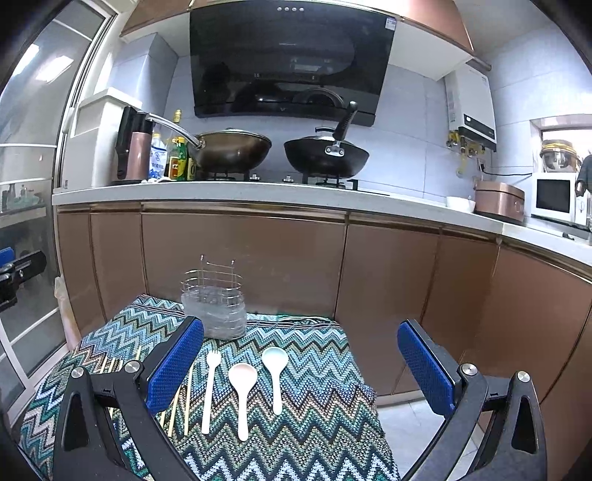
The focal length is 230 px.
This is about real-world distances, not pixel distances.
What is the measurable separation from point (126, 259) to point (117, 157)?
1.076 feet

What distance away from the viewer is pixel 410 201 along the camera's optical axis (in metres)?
0.53

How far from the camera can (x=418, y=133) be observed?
1.00 meters

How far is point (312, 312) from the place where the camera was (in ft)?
2.01

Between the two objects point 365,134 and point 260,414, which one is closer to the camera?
point 260,414

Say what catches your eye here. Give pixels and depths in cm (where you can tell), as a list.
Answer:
- wire holder (214,300)
- white spoon (275,374): 37.0 cm
- pink spoon (242,392): 31.6 cm
- white fork (210,389): 31.3 cm

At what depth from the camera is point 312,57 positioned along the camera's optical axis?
2.052ft

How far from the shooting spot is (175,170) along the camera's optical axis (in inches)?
32.21

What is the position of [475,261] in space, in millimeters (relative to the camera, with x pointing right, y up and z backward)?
(582, -31, -599)

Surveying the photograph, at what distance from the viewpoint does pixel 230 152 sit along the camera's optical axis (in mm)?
690

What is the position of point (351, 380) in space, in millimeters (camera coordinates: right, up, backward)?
(95, -241, -375)

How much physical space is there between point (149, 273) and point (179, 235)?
168 mm

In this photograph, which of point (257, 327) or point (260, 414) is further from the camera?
point (257, 327)

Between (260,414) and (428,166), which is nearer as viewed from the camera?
(260,414)

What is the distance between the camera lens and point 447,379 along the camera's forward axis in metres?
0.06

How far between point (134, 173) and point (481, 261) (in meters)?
1.19

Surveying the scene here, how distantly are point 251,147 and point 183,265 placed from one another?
439 millimetres

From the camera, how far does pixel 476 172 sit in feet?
3.45
